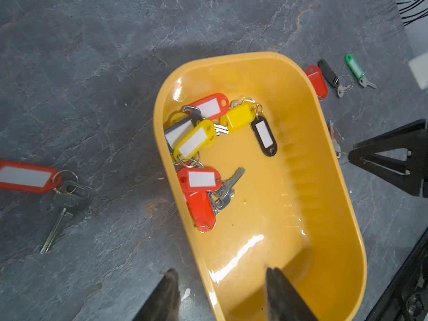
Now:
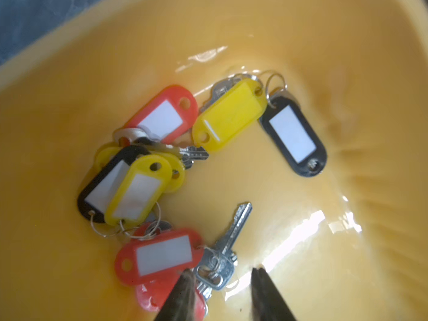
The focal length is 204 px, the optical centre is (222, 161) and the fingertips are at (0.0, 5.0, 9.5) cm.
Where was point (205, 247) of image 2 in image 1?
[221, 182]
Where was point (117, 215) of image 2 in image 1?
[180, 150]
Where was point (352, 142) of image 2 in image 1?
[288, 141]
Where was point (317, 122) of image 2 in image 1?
[274, 131]
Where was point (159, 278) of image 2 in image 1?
[198, 191]
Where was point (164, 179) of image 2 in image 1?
[208, 137]
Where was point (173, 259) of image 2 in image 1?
[206, 183]
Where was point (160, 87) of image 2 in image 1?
[213, 92]
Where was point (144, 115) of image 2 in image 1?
[201, 103]
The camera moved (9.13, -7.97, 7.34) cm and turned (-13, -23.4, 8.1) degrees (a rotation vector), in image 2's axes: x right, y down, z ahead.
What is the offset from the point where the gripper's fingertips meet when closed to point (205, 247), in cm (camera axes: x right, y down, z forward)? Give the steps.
Match in image 1: (221, 182)
Lens distortion: small
Corrected for the turn = (221, 182) rotated by (13, 23.4, -8.1) degrees = (309, 128)
Parallax in y = 128 - 247 = -119 px
Pixels from centre = 128 - 161 = -33 px
Depth = (focal length * move down - pixels from centre * move ahead) / parallax = (204 * (-7.97) - (-33) * 7.34) / (-119) = (-1625.88 - (-242.22)) / (-119) = -1383.66 / (-119) = 11.6 cm
Right of the camera ~ -1.0 cm
Down from the camera ~ 4.6 cm
From the fingertips = (right, down, depth) - fingertips = (-1.0, 4.6, 11.6) - (0.0, 5.0, 9.5) = (-1.0, -0.4, 2.1) cm
If I closed now, would that point be between the fingertips? no
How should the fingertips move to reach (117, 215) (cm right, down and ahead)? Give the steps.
Match in image 1: (180, 150)
Lens distortion: small
Corrected for the turn = (180, 150) rotated by (13, 23.4, -8.1) degrees = (260, 102)
Parallax in x = 260 - 117 = 143 px
Pixels from centre = 260 - 222 = 38 px
Depth = (focal length * move right - pixels from centre * move ahead) / parallax = (204 * 9.13 - 38 * 7.34) / 143 = (1862.52 - 278.92) / 143 = 1583.6 / 143 = 11.1 cm
Right of the camera = (x - centre x) * depth / focal length = (117 - 222) * 11.1 / 204 = -5.7 cm
Down from the camera = (y - centre y) * depth / focal length = (215 - 161) * 11.1 / 204 = 2.9 cm
From the fingertips = (right, down, depth) - fingertips = (-5.7, 2.9, 11.1) - (0.0, 5.0, 9.5) = (-5.7, -2.1, 1.6) cm
If I closed now, would that point be between the fingertips? no
